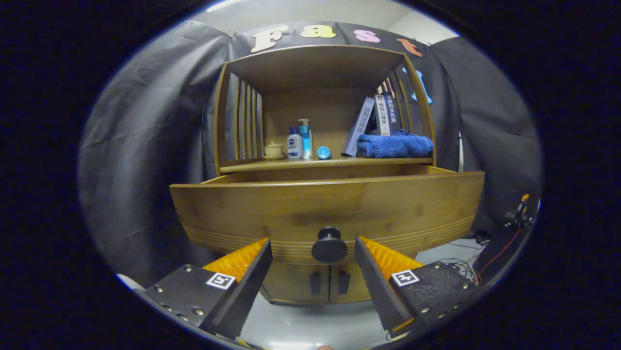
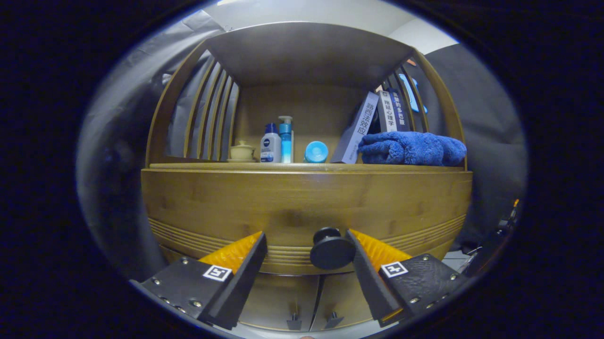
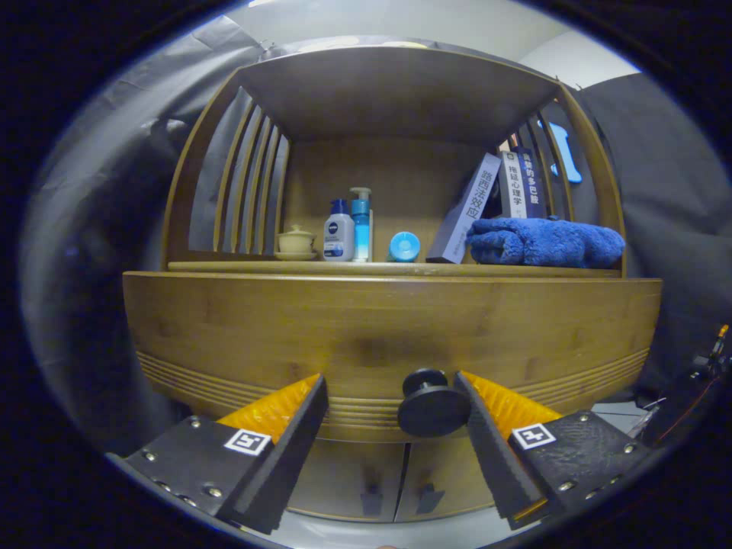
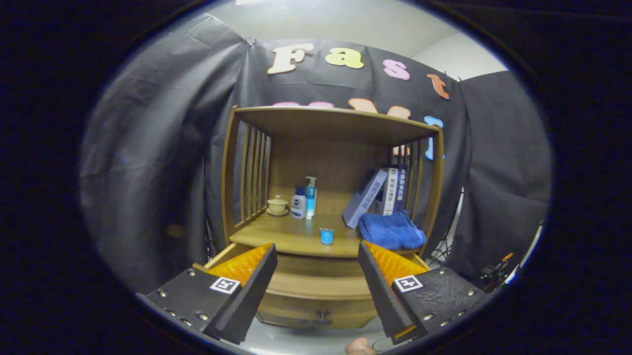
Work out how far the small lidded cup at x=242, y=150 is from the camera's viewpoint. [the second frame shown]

15.8 in.

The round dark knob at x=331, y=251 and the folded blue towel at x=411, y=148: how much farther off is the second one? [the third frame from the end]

2.1 in.

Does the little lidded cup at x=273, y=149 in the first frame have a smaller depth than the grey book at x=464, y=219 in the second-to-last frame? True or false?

False.

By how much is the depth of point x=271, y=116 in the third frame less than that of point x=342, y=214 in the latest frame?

10.6 in.

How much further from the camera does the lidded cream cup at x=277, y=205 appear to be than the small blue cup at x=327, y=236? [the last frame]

7.3 in.

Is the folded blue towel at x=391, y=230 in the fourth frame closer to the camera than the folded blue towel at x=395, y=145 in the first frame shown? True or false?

False.

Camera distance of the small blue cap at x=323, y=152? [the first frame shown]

14.9 in.

